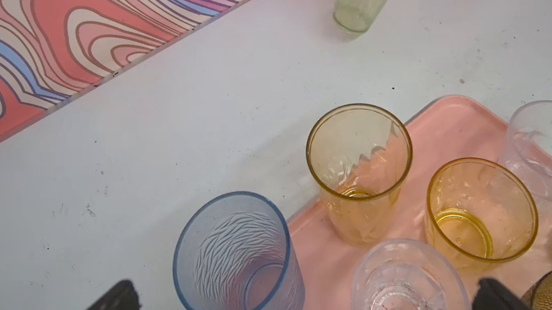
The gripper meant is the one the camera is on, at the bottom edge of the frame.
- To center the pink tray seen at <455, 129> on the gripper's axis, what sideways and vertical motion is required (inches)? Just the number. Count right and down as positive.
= 7.3, 5.1
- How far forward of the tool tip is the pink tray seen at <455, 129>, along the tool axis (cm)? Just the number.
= 30.7
